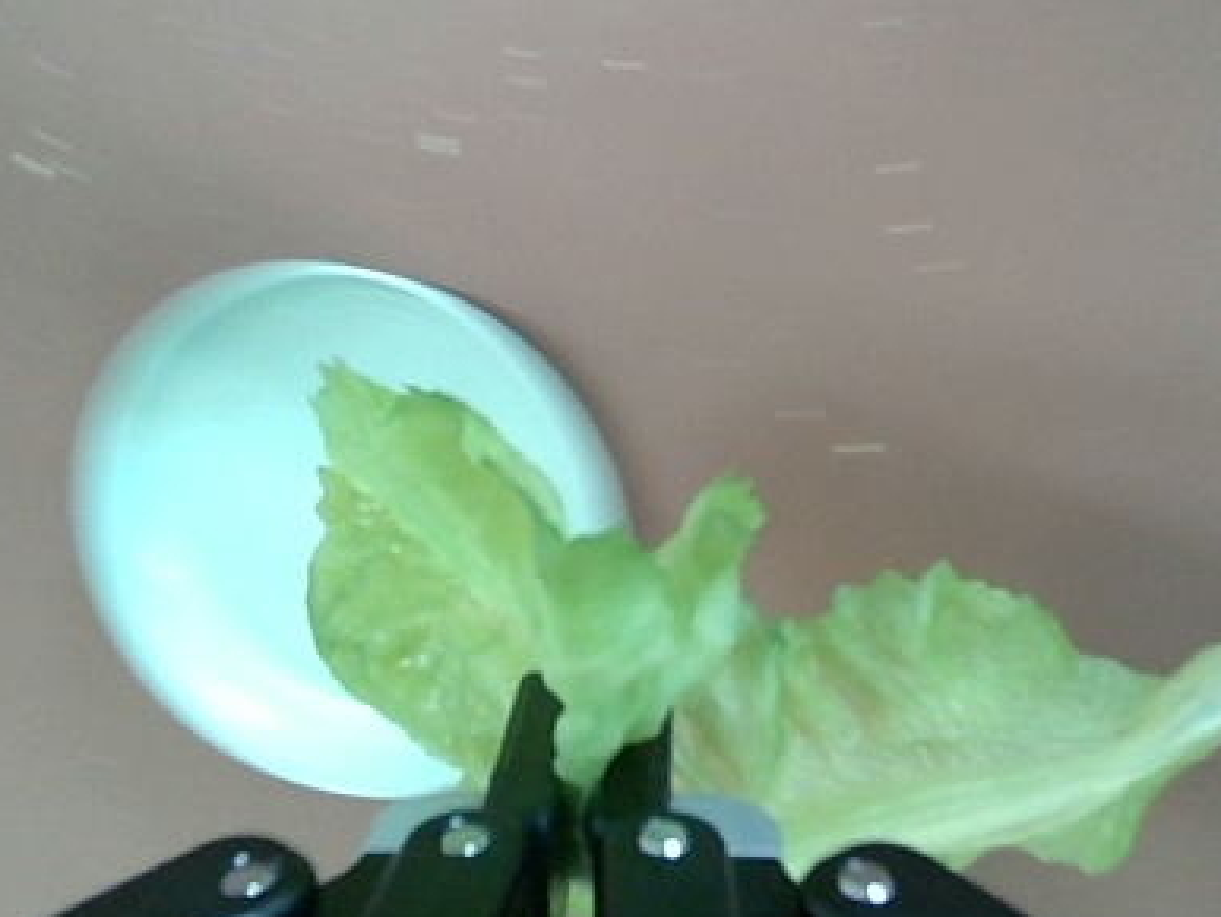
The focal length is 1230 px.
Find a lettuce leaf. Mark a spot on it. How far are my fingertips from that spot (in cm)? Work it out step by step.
Where the fingertips would meet: at (600, 751), depth ≈ 16.4 cm
Lettuce leaf: at (937, 719), depth ≈ 18.1 cm
Ahead = object depth - fingertip depth = 18.1 - 16.4 = 1.7 cm
Right of the fingertips ≈ 4.9 cm
Down from the fingertips ≈ 0.1 cm
Distance = √(ahead² + right² + down²) = √(1.7² + 4.9² + 0.1²) = 5.2 cm
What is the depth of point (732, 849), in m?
0.124
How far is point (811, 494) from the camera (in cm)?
42.5
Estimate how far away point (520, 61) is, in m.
0.416
